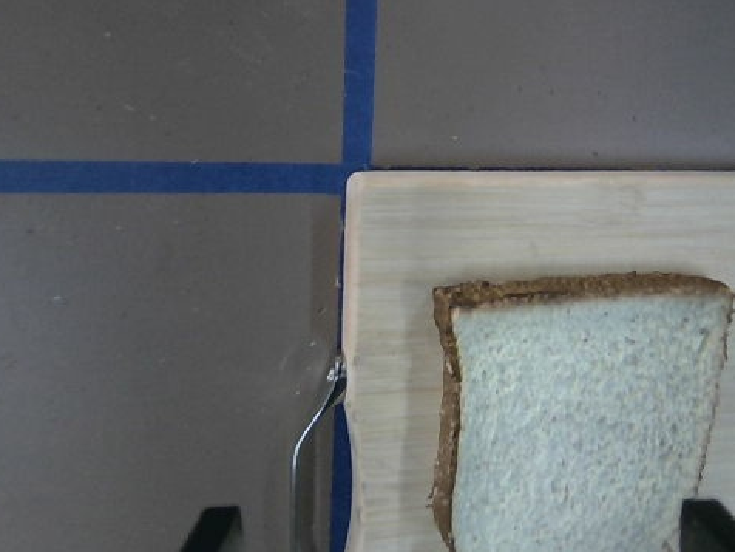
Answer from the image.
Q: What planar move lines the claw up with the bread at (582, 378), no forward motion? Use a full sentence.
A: Along its own axes, the gripper should go toward the bread by 51 millimetres to the right and 8 millimetres up.
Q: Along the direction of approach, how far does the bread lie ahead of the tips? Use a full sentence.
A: The fingertips would come level with the bread after a forward move of 91 millimetres.
